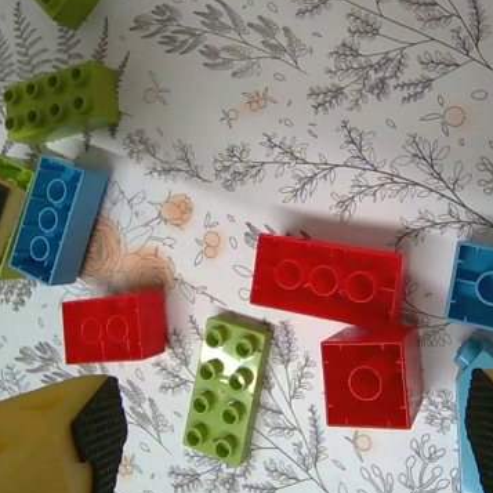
If you crop this photo from the bottom edge upward, is the small square red plastic brick located at x=372, y=368 the last of the two to be cut away, compared with the long red plastic brick located at x=334, y=282?
Options: no | yes
Answer:
no
To list the small square red plastic brick located at x=372, y=368 ahead of the long blue brick located at x=65, y=198 when naming things across the image from one edge to the other, which edge, left or right, do you begin at?
Options: right | left
Answer:
right
If someone behind the camera can't find the long red plastic brick located at x=334, y=282, should I say check to the left or right of the long blue brick located at x=65, y=198?
Options: right | left
Answer:
right
